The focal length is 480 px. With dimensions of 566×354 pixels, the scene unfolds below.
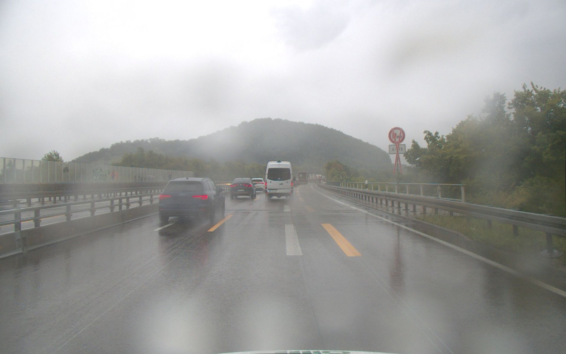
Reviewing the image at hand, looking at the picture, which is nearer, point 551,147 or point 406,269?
point 406,269

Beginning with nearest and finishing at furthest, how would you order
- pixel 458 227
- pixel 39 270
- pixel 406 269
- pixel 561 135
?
pixel 39 270, pixel 458 227, pixel 406 269, pixel 561 135

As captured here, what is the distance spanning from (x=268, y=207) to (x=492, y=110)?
15.7m

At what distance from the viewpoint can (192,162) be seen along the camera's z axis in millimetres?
14750

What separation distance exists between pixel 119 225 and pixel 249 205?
20383 millimetres

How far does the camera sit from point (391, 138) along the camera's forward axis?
21.6 metres

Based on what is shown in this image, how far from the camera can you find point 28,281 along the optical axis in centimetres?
879

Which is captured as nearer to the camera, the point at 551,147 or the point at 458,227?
the point at 458,227

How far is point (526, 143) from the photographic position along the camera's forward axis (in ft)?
90.7

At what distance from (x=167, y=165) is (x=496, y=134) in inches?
861

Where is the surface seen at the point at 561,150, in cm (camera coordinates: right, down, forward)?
(1565, -129, 2721)

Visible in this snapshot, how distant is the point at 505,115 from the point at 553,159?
5.78 metres

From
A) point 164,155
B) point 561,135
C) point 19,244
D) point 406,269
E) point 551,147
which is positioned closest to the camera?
point 19,244

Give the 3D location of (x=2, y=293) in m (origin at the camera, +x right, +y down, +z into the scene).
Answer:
(-5.18, 2.06, 8.66)

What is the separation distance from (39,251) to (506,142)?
93.9 ft

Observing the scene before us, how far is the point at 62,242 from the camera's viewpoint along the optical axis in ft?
36.4

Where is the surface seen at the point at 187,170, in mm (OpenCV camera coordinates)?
(-3101, -98, 14710)

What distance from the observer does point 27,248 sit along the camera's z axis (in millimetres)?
10039

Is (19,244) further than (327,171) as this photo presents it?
No

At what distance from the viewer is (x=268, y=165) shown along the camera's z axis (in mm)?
32105

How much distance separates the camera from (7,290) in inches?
345

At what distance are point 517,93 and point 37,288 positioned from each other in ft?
96.9

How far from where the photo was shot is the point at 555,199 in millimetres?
17364
